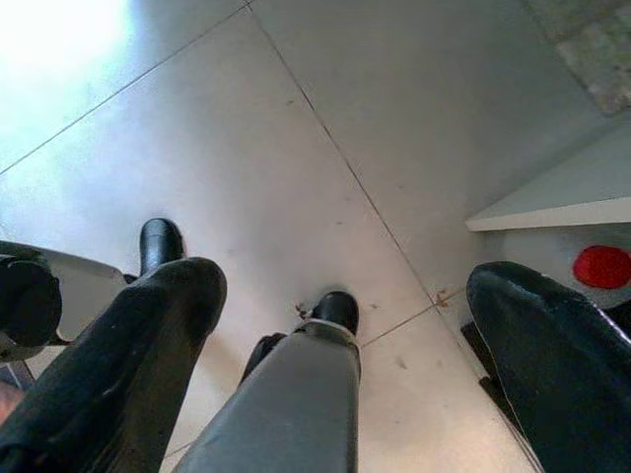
(1) Let me know the depth of the point at (154, 178). I need it in mm.
Solution: 624 mm
(2) Give the pixel coordinates of the tiled floor.
Solution: (296, 127)
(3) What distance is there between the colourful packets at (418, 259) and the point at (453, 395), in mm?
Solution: no colourful packets in this image
(4) Where along the depth axis is the point at (404, 140), counting from the camera, in mm?
Solution: 603 mm
